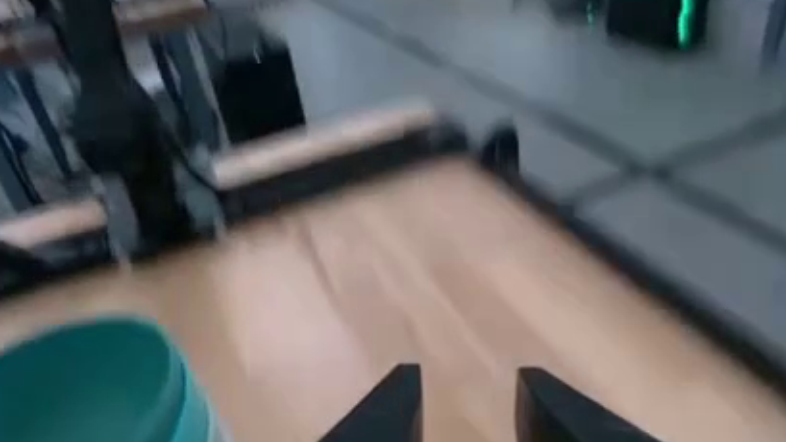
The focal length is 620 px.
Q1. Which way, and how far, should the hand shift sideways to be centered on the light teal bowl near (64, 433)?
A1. Left by 17.2cm.

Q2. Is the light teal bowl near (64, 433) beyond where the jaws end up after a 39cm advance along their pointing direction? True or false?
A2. False.

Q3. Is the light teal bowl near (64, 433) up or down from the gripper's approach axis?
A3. Down.

